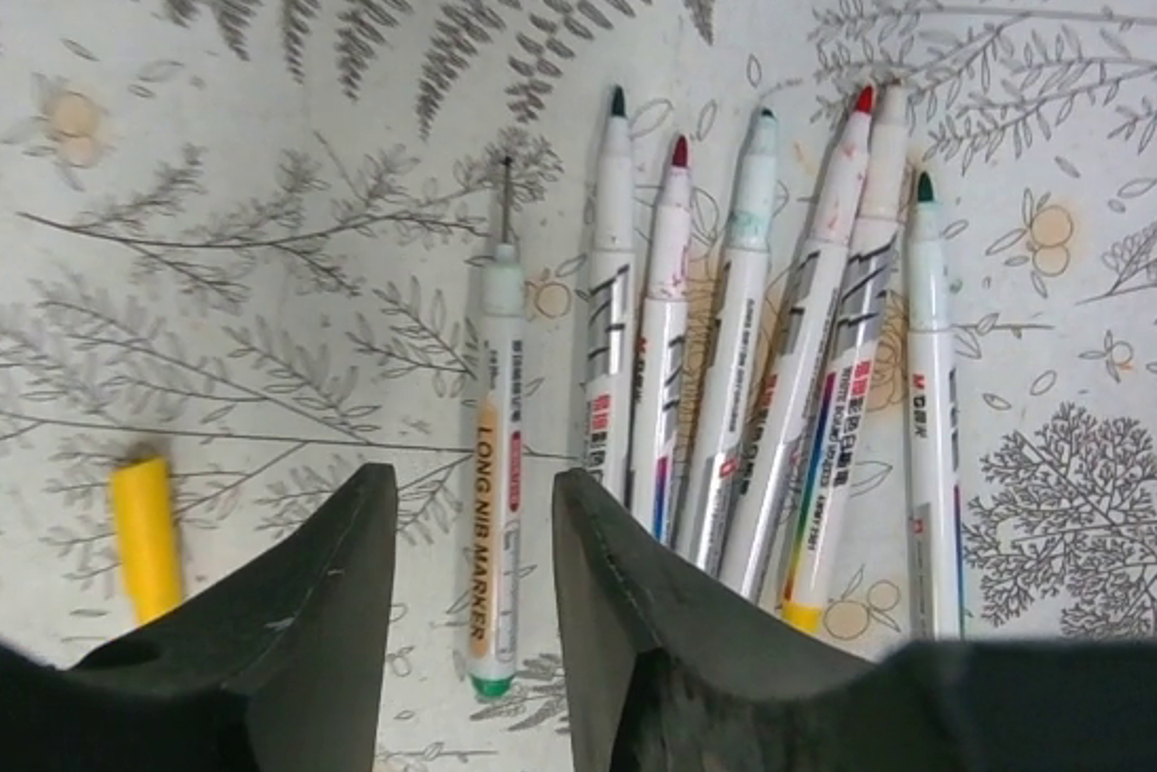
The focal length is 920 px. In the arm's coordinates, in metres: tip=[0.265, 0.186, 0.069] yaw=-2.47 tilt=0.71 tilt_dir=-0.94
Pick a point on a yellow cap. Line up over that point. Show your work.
Yellow cap: pixel (142, 481)
Where the gripper would land: (467, 407)
Offset right in the picture: about -0.074 m
Offset up in the picture: about -0.014 m
Picture right, in the arm's axes = (cos(yaw), sin(yaw)) = (cos(-2.47), sin(-2.47)) = (-0.783, -0.622)
Picture up, in the arm's axes = (-sin(yaw), cos(yaw)) = (0.622, -0.783)
Move = offset right * picture right + offset up * picture up = -0.074 * (-0.783, -0.622) + (-0.014) * (0.622, -0.783) = (0.049, 0.057) m
New position = tip + move = (0.265, 0.186) + (0.049, 0.057) = (0.314, 0.243) m
Length of the move = sqrt(0.049^2 + 0.057^2) = 0.075 m
Lined up already (within 0.02 m)? 0.075 >= 0.02, so no
